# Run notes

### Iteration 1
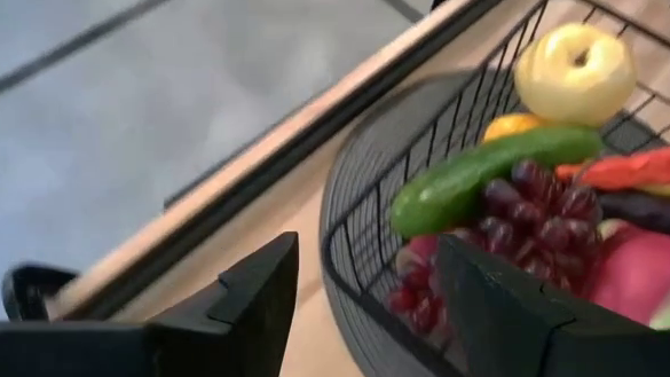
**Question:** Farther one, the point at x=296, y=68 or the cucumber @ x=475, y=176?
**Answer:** The point at x=296, y=68

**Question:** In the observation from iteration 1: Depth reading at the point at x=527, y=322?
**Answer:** Approximately 6.4 centimetres

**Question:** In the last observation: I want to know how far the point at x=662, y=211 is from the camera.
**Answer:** Approximately 23.9 centimetres


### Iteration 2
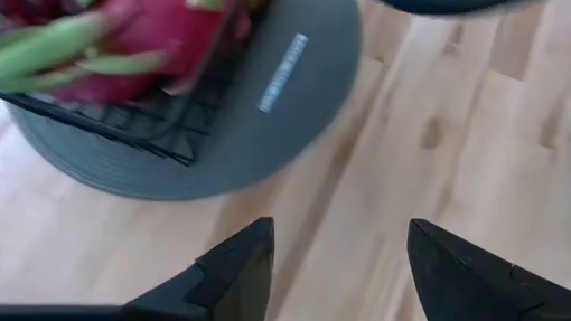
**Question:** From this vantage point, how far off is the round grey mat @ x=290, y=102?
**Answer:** Approximately 35.9 centimetres

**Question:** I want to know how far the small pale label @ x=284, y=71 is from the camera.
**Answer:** Approximately 37.1 centimetres


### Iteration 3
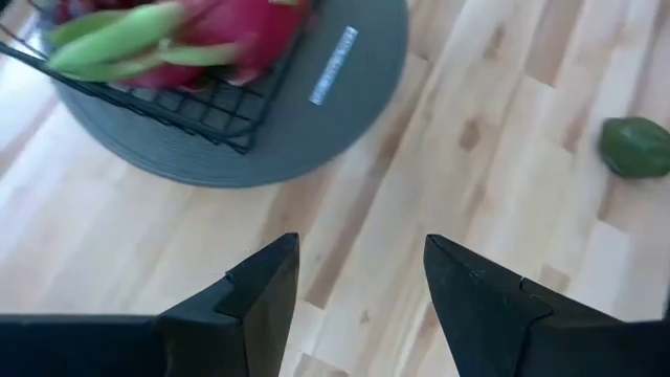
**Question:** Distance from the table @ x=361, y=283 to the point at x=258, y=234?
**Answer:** Approximately 10.5 centimetres

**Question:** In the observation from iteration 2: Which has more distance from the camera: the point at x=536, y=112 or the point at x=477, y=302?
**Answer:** The point at x=536, y=112


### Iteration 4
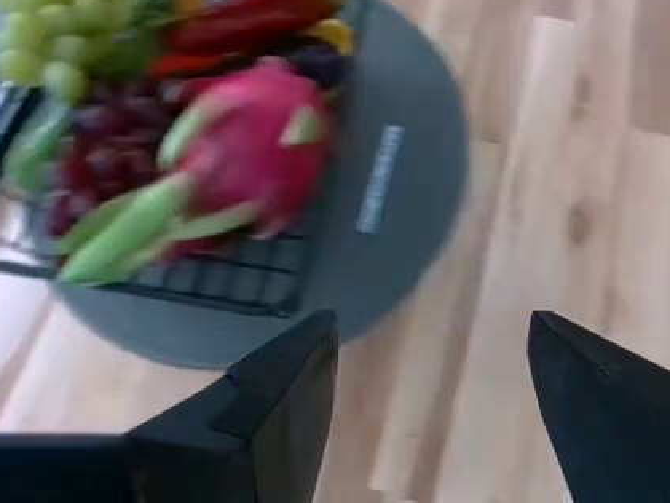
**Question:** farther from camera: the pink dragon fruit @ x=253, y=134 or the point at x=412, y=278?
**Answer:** The point at x=412, y=278


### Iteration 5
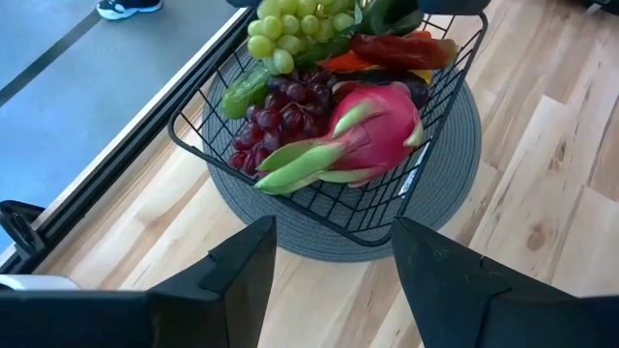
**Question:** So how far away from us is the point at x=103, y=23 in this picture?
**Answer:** Approximately 162.5 centimetres

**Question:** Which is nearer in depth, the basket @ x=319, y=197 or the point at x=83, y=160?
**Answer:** The basket @ x=319, y=197

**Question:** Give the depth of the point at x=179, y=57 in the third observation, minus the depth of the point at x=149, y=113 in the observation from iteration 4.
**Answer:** -9.5 centimetres


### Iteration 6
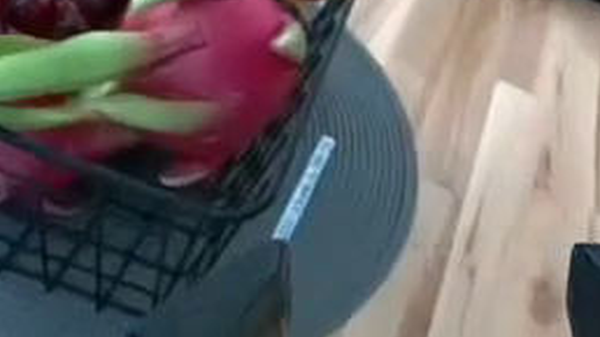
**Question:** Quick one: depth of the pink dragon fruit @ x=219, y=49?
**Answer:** Approximately 32.0 centimetres

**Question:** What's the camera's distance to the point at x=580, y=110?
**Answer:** Approximately 58.7 centimetres

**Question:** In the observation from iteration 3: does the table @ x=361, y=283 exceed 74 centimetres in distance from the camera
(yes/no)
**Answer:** No

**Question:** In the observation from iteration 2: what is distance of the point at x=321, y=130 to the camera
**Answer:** Approximately 34.7 centimetres

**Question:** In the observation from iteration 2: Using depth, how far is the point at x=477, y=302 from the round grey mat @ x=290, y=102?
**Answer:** Approximately 30.5 centimetres

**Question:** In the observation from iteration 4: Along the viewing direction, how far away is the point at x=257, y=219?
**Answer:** Approximately 30.5 centimetres

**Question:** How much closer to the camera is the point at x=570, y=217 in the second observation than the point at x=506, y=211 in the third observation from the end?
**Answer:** 8.6 centimetres

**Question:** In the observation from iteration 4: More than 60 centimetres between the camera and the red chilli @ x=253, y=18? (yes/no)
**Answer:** No

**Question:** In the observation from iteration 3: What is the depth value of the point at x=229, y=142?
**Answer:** Approximately 32.2 centimetres

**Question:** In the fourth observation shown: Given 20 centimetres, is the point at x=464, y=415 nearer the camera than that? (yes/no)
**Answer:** No

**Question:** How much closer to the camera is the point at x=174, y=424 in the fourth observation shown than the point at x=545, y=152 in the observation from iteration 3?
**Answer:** 29.4 centimetres

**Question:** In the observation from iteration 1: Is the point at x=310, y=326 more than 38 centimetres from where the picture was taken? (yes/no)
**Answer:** No

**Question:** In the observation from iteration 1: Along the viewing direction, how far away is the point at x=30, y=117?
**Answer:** Approximately 139.1 centimetres

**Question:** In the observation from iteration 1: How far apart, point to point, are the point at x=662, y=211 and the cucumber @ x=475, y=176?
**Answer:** Approximately 13.3 centimetres

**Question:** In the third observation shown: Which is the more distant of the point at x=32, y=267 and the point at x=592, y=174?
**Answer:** The point at x=592, y=174

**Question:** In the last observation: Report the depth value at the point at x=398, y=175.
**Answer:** Approximately 48.3 centimetres

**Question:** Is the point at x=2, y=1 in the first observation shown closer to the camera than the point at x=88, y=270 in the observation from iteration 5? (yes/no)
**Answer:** No

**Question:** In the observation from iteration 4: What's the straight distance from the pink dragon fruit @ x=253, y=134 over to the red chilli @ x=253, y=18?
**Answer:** Approximately 10.0 centimetres

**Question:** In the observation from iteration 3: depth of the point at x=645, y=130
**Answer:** Approximately 32.5 centimetres

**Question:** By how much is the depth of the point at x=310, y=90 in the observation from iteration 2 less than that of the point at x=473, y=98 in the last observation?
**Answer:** 19.7 centimetres

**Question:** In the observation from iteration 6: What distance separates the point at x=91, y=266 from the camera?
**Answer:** Approximately 38.5 centimetres

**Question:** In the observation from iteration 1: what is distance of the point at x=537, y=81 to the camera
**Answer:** Approximately 26.3 centimetres

